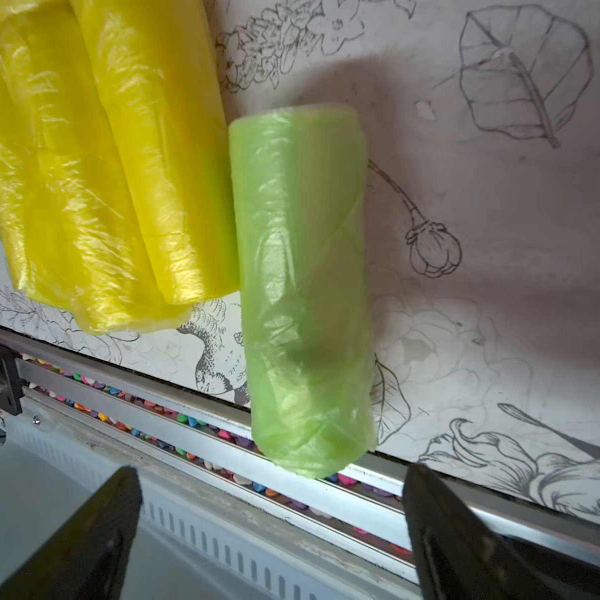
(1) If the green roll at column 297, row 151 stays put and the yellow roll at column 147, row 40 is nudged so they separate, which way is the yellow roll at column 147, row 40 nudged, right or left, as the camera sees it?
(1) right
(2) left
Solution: 2
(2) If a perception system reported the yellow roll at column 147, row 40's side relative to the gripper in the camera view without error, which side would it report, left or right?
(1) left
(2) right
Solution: 1
